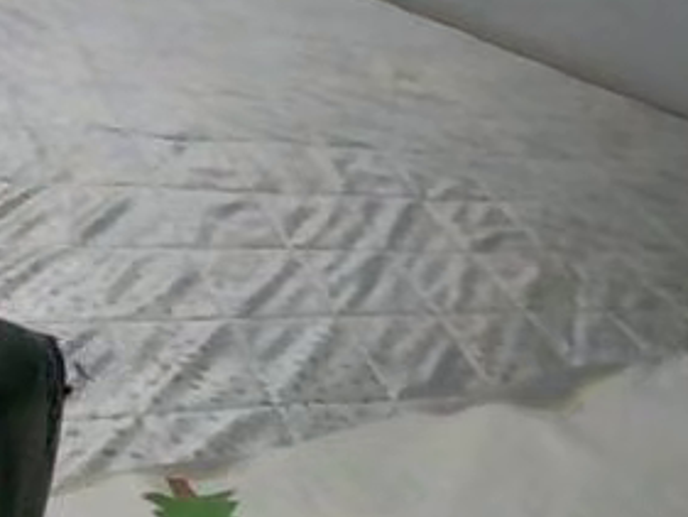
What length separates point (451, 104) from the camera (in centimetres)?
121.2

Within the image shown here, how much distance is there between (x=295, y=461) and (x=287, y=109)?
65.6cm

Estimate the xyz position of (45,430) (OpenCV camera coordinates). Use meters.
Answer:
(-0.029, 0.016, 0.095)

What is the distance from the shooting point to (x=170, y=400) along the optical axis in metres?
0.675

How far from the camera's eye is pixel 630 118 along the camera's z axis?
132.3cm

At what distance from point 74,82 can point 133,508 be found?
0.663 metres

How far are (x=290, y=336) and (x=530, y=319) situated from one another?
9.10 inches

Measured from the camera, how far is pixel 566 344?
86.2cm

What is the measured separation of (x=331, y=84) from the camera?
1.168m

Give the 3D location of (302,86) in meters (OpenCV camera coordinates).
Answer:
(-0.047, -0.192, 1.140)

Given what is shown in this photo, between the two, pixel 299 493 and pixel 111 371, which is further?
pixel 111 371

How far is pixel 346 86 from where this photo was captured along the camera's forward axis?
3.844 feet

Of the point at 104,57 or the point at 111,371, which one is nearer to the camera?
the point at 111,371

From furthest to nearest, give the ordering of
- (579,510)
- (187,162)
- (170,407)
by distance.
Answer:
(187,162) > (170,407) > (579,510)

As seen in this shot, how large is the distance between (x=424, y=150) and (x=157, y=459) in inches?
22.03

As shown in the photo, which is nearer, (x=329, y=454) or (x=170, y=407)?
(x=329, y=454)

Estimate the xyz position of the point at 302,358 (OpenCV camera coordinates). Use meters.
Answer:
(-0.031, 0.076, 0.751)

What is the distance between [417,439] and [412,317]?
0.332 metres

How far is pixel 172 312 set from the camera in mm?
752

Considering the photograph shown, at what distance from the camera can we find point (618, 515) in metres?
0.455

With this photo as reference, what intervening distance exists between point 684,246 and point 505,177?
0.200 m

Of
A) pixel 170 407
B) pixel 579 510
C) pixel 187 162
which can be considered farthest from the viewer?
pixel 187 162

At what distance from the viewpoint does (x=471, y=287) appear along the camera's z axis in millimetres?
894
